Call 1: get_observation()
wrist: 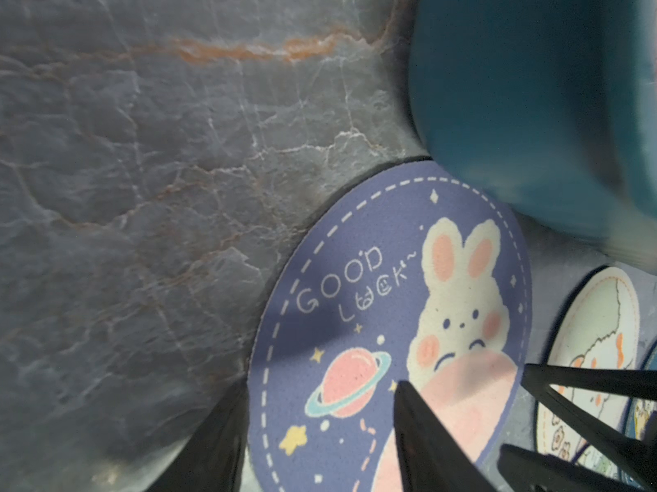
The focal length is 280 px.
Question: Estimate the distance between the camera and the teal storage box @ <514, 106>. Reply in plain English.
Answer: Approximately 7.3 cm.

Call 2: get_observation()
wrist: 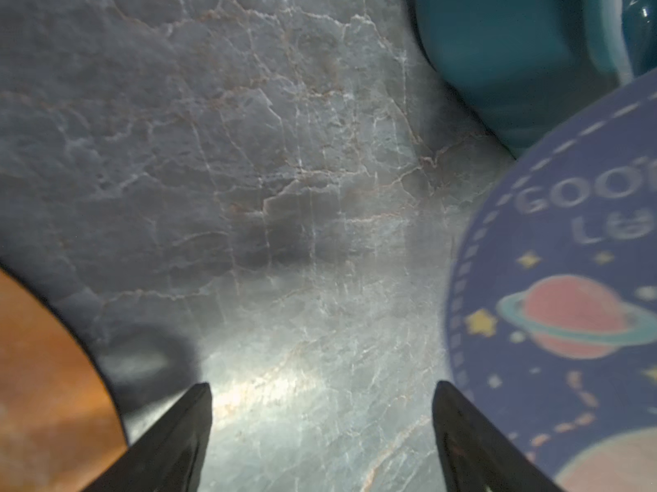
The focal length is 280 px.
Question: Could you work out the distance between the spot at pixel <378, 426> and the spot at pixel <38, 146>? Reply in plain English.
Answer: They're about 18.9 cm apart.

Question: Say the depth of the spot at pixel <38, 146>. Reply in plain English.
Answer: Looks like 6.8 cm.

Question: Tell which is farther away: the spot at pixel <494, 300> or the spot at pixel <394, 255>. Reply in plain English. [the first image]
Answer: The spot at pixel <494, 300>, by depth.

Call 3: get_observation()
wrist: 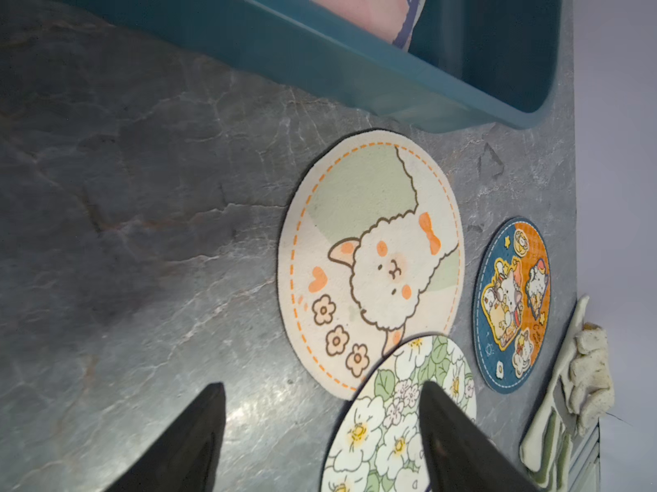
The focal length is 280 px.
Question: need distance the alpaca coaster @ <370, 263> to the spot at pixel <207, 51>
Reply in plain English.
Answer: ~14.3 cm

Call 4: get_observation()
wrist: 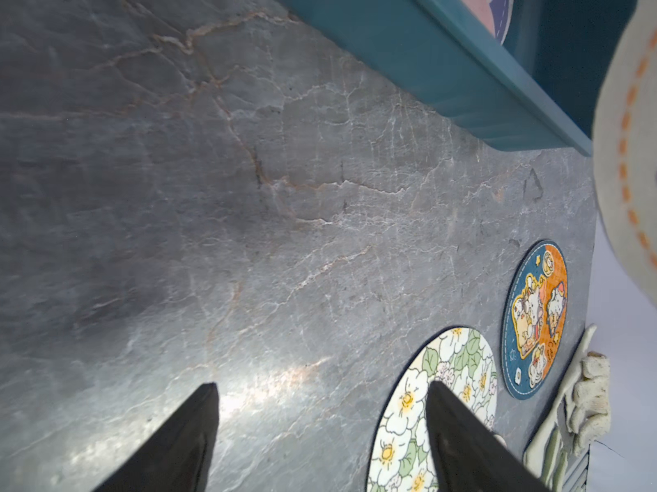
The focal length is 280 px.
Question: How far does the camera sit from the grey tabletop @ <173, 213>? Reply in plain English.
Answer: Its depth is about 11.5 cm.

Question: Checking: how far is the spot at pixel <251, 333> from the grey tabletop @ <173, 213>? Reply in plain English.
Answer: About 6.7 cm apart.

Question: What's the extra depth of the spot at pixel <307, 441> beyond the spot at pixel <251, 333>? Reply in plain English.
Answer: Close to 2.7 cm.

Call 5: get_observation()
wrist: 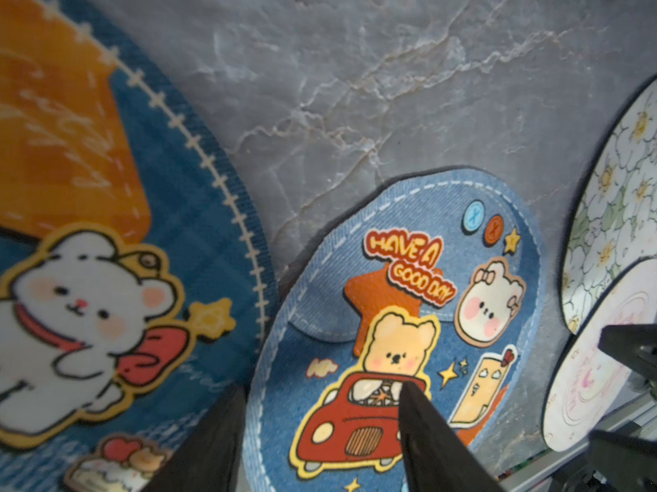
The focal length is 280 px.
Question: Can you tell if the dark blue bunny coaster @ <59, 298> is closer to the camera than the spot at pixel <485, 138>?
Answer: Yes.

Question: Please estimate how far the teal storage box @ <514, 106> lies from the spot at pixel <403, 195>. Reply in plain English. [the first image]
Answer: That's roughly 5.0 cm.

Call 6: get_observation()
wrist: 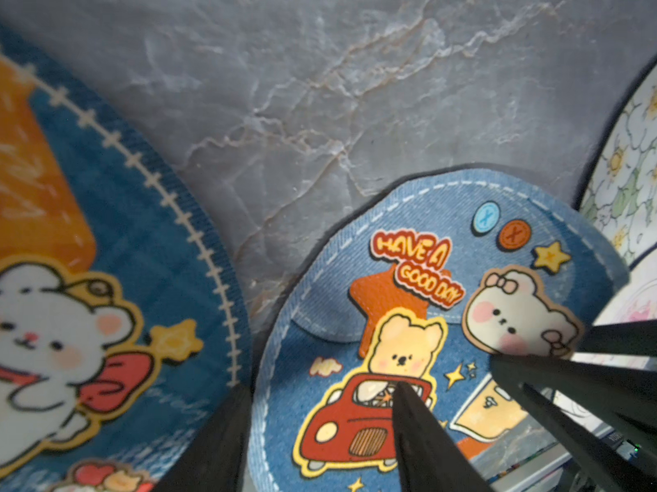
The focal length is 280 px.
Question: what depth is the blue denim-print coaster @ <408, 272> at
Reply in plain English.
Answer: About 11.1 cm.

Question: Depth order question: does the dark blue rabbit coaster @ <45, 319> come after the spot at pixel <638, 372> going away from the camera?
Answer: No.

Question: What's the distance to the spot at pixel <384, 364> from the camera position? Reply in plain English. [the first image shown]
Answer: I'd estimate 12.4 cm.

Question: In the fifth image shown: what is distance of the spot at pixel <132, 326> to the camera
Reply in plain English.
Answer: About 7.4 cm from the camera.

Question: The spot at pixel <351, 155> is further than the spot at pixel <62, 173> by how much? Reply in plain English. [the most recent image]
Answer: It's 3.2 cm farther away.

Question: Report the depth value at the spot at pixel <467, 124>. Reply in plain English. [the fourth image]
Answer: 20.2 cm or so.

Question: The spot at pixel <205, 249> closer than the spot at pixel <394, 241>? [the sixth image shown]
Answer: Yes.

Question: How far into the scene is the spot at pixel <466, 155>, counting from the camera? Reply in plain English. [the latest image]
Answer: It's 11.2 cm away.

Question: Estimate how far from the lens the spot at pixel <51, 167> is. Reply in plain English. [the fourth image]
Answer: Approximately 9.2 cm.

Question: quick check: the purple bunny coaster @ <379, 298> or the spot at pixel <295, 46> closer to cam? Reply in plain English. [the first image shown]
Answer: Looks like the spot at pixel <295, 46>.

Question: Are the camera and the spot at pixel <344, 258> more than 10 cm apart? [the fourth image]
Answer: Yes.

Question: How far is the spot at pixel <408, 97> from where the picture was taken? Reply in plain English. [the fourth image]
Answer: About 19.0 cm from the camera.

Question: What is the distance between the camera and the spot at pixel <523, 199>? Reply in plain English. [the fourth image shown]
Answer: It's roughly 29.7 cm from the lens.

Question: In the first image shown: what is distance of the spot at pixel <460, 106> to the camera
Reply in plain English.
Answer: It's 8.9 cm away.

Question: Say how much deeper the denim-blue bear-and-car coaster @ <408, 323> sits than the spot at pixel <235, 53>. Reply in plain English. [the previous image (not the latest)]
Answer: My estimate is 5.4 cm.

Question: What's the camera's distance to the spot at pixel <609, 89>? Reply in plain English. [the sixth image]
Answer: It's 14.1 cm away.

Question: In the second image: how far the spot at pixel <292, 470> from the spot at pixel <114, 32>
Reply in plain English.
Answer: Best guess: 17.3 cm.

